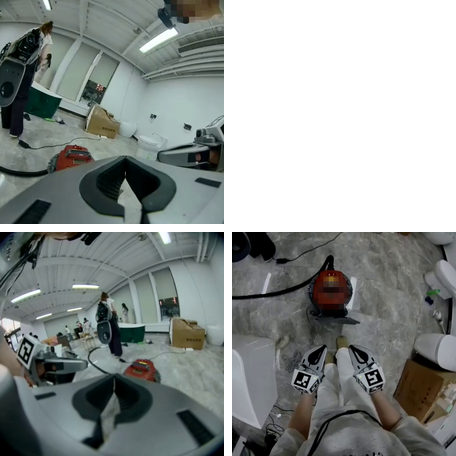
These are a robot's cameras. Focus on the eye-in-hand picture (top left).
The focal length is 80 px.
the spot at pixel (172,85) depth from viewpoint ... 7 ft.
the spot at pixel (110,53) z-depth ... 9 ft.
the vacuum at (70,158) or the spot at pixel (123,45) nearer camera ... The vacuum at (70,158).
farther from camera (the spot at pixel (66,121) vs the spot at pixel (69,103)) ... The spot at pixel (69,103).
